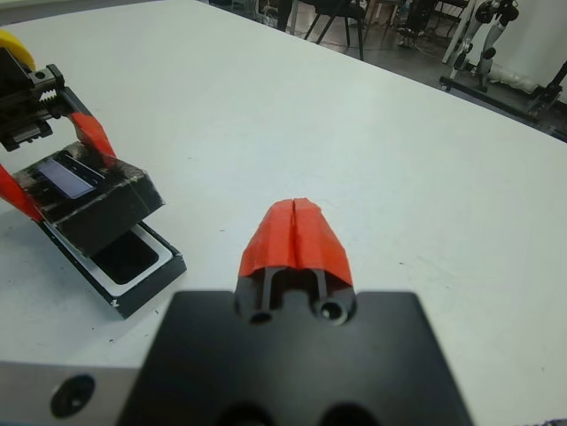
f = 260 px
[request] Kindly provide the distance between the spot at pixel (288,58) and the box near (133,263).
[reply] Roughly 18.9 inches.
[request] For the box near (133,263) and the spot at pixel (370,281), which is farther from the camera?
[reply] The spot at pixel (370,281) is more distant.
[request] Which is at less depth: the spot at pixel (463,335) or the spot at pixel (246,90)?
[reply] The spot at pixel (463,335).
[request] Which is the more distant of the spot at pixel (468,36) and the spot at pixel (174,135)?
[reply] The spot at pixel (468,36), I'd say.
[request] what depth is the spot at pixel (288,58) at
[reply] Its depth is about 19.4 inches.
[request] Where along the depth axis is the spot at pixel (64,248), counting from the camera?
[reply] The camera is 6.8 inches from the spot at pixel (64,248).
